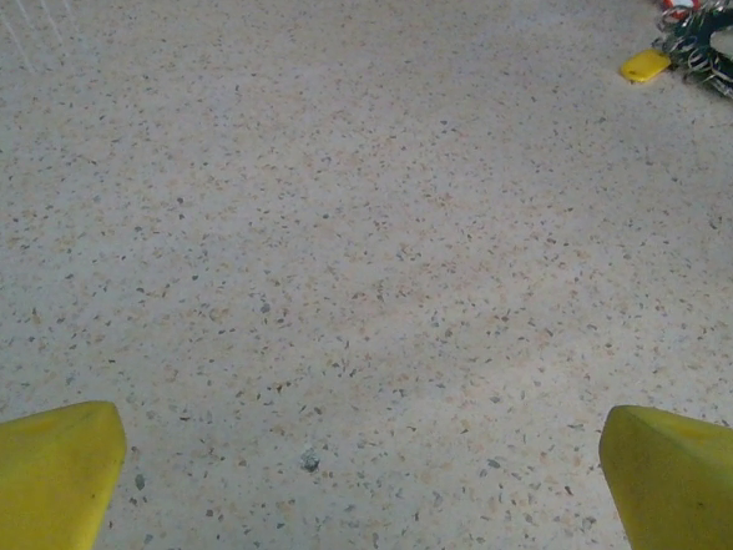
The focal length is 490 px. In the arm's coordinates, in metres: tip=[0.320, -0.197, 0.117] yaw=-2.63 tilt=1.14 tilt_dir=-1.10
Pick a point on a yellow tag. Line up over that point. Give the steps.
Yellow tag: pixel (648, 64)
Where the gripper would land: (338, 522)
Gap right in the image: about 0.221 m
Gap up in the image: about 0.304 m
Image right, in the arm's axes = (cos(yaw), sin(yaw)) = (cos(-2.63), sin(-2.63)) = (-0.872, -0.490)
Image up, in the arm's axes = (-sin(yaw), cos(yaw)) = (0.490, -0.872)
Move = gap right * image right + gap up * image up = 0.221 * (-0.872, -0.490) + 0.304 * (0.490, -0.872) = (-0.044, -0.373) m
Target = tip + move = (0.320, -0.197) + (-0.044, -0.373) = (0.276, -0.570) m
Length of the move = sqrt((-0.044)^2 + (-0.373)^2) = 0.376 m
Lined up before the move (within 0.02 m)? 0.376 >= 0.02, so no
